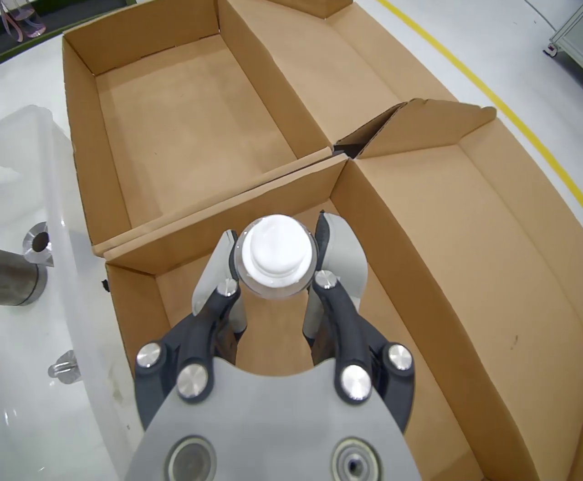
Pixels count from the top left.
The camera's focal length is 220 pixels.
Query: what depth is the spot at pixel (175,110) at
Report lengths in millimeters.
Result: Around 286 millimeters
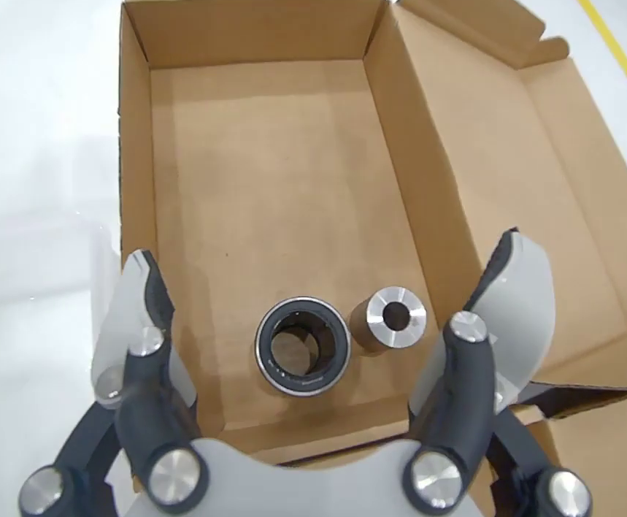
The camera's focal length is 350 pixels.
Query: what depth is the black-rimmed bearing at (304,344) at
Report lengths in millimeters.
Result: Around 252 millimeters
